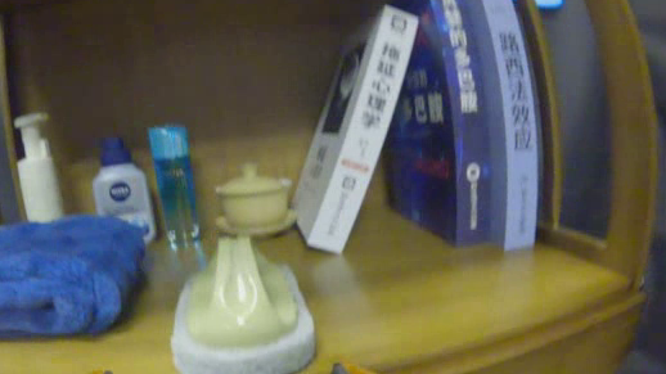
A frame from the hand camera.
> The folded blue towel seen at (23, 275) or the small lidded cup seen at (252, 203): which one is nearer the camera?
the folded blue towel
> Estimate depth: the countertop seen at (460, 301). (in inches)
10.0 inches
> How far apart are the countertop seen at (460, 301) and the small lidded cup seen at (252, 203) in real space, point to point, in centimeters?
22.8 centimeters
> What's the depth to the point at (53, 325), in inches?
7.8 inches
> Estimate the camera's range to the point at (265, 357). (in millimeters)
173 millimeters
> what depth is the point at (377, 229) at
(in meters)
0.428 meters
